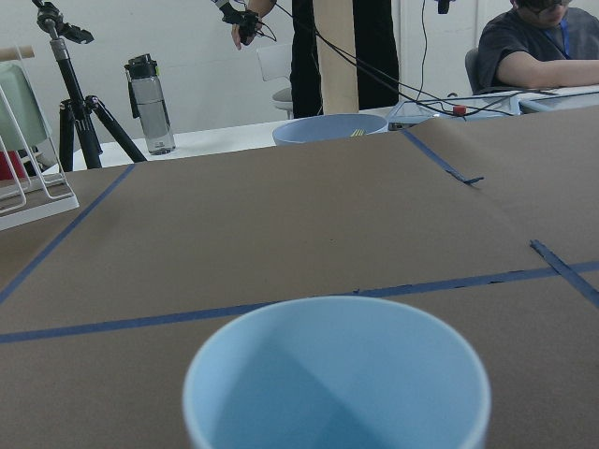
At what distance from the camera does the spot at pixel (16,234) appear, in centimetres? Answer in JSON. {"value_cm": 45.3}
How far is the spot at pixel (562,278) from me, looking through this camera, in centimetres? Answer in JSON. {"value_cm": 27.9}
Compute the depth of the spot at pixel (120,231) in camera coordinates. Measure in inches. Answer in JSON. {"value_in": 16.8}
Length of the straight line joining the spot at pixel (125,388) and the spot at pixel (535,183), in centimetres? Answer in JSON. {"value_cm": 39.0}
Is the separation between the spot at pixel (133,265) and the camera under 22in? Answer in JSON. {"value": true}
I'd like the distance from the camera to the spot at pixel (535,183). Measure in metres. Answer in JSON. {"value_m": 0.417}
